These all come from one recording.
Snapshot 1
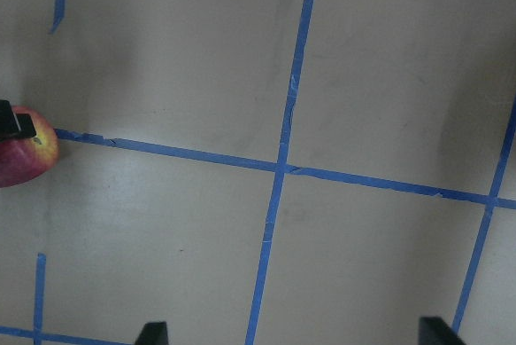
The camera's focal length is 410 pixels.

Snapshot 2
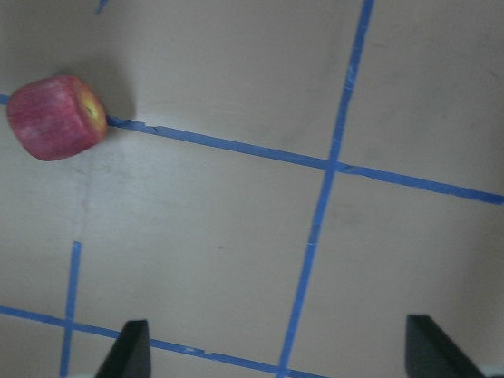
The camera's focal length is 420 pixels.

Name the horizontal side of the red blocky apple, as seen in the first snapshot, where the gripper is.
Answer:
Right
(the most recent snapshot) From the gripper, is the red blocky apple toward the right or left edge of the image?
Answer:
Left
